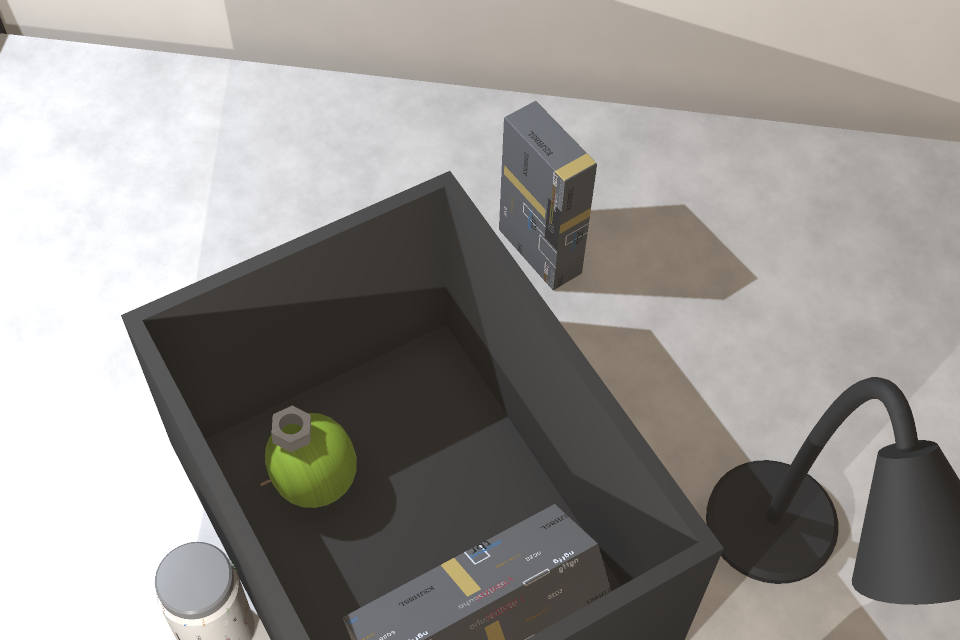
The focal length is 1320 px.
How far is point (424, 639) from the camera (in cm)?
103.2
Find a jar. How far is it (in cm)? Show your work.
Pixel: (202, 594)
Endpoints: (156, 591), (243, 591)
Apparent size = 243 - 156 = 87 px
Real size ≈ 6.7 cm
Depth = focal length · real size / apparent size = 1320 · 6.7 / 87 = 101.7 cm
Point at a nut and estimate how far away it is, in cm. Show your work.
Pixel: (287, 419)
Endpoints: (291, 406), (291, 451)
Apparent size = 451 - 406 = 45 px
Real size ≈ 3.9 cm
Depth = focal length · real size / apparent size = 1320 · 3.9 / 45 = 114.4 cm
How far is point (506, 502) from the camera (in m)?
1.205
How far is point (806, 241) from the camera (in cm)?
137.4
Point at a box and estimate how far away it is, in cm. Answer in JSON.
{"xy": [545, 194], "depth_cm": 123.7}
